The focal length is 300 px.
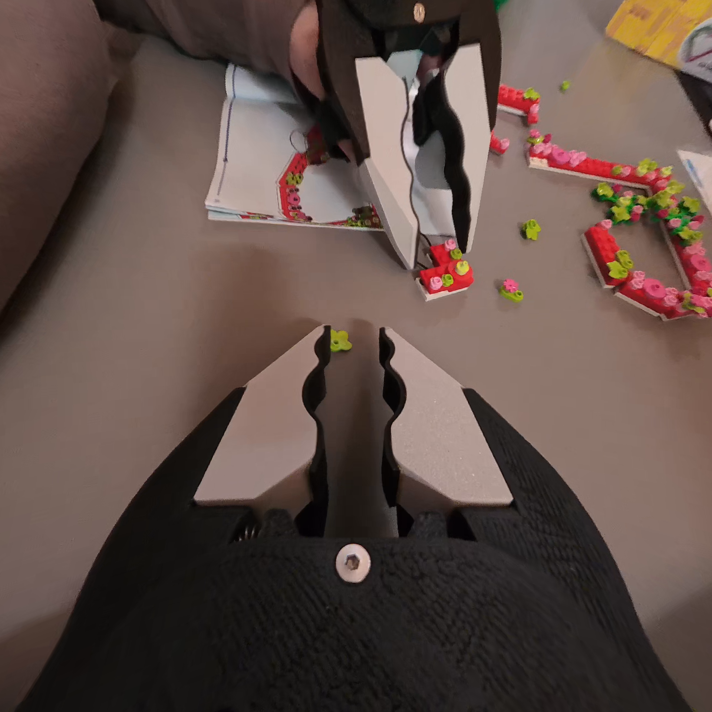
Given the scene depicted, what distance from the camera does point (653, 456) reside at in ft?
0.560

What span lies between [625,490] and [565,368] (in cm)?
7.1

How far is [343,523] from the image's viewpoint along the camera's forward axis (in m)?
0.135

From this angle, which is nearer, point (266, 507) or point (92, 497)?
point (266, 507)

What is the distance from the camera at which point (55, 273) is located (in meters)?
0.158

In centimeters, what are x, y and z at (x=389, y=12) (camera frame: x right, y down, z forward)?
(1.5, -15.7, 13.6)

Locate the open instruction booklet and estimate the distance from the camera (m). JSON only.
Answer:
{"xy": [269, 185], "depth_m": 0.202}

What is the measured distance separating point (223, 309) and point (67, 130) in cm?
11.4

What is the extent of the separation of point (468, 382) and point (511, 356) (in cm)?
3.6

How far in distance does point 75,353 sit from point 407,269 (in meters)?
0.182

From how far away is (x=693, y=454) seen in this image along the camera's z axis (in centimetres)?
17.5

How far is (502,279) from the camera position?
0.671ft

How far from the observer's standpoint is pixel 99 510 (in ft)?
0.405

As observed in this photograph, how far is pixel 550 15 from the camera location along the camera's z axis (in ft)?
1.259

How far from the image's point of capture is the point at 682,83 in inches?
14.41

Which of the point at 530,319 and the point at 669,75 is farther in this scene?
the point at 669,75

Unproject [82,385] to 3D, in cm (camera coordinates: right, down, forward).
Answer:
(-12.9, 1.4, 14.0)

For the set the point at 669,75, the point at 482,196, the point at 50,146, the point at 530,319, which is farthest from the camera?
the point at 669,75
